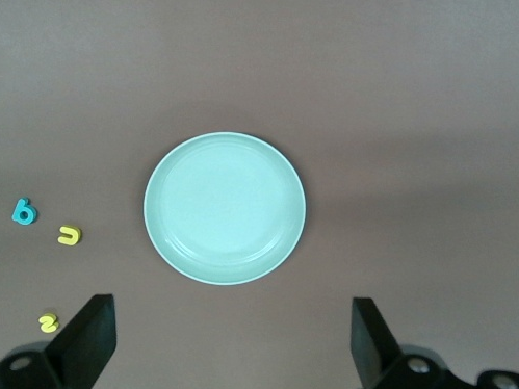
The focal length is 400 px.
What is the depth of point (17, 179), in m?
0.504
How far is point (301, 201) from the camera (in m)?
0.504
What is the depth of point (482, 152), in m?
0.518
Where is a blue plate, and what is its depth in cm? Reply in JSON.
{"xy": [225, 200], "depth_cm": 51.6}
